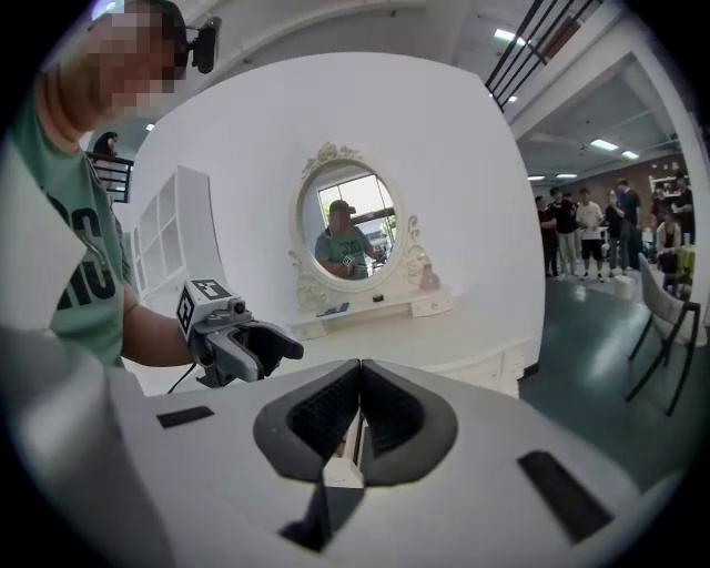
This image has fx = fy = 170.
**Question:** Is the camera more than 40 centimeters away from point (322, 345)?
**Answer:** yes

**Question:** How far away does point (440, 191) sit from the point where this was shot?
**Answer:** 0.668 meters

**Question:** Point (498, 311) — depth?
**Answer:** 0.716 meters

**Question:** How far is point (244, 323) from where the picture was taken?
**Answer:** 0.231 meters

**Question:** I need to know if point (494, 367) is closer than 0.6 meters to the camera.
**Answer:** yes

